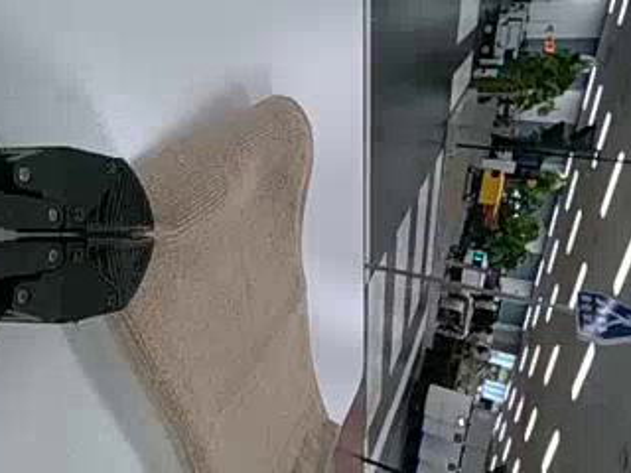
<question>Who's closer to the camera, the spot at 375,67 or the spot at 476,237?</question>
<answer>The spot at 375,67</answer>
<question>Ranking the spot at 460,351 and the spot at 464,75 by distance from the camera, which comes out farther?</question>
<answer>The spot at 460,351</answer>
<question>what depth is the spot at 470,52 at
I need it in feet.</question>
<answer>23.4 feet</answer>
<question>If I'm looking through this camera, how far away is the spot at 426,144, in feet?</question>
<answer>17.5 feet</answer>
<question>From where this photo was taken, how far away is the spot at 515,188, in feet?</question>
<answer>37.0 feet</answer>
